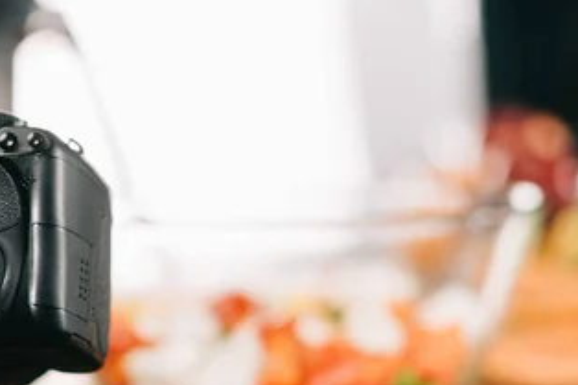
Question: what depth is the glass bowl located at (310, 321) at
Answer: 0.813 m

